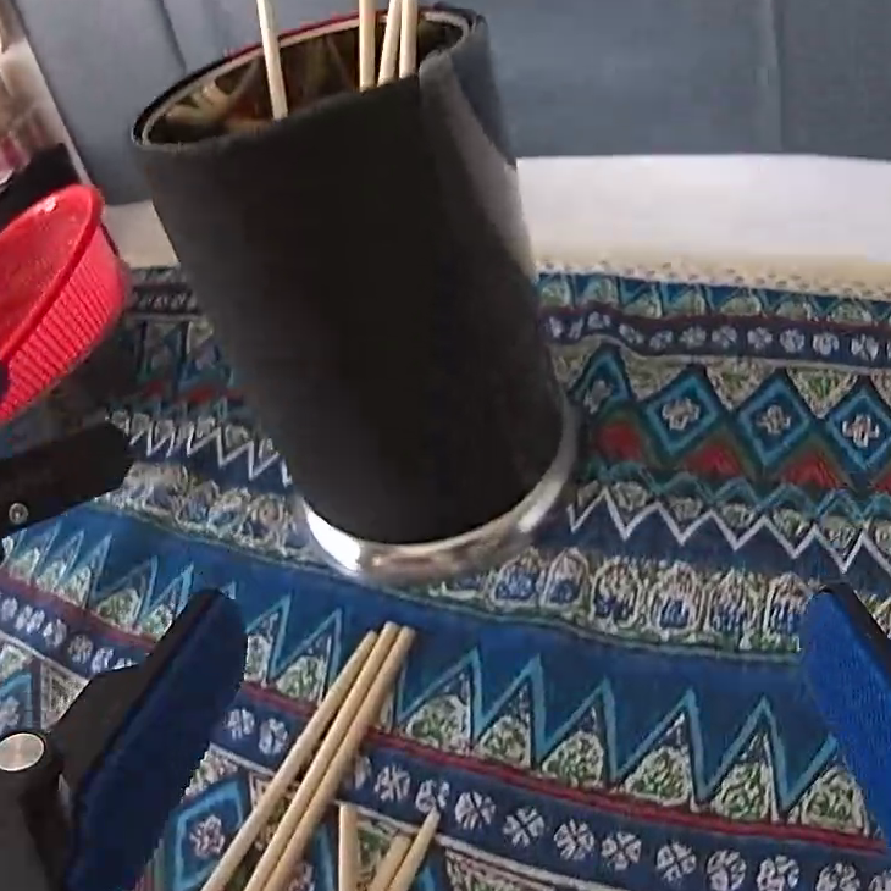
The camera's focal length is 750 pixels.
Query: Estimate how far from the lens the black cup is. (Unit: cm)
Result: 17.7cm
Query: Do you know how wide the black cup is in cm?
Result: 9.5cm
